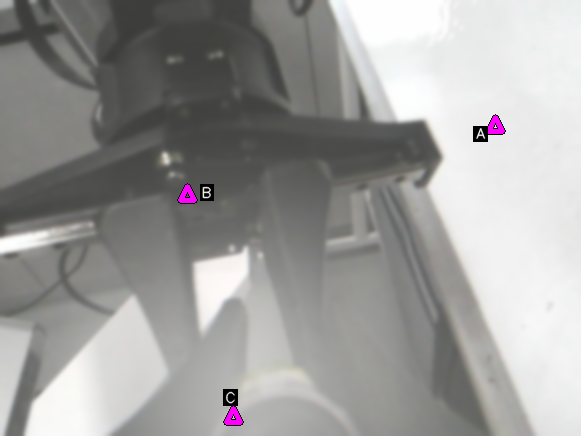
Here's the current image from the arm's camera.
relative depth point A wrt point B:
17 cm.
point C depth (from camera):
7 cm.
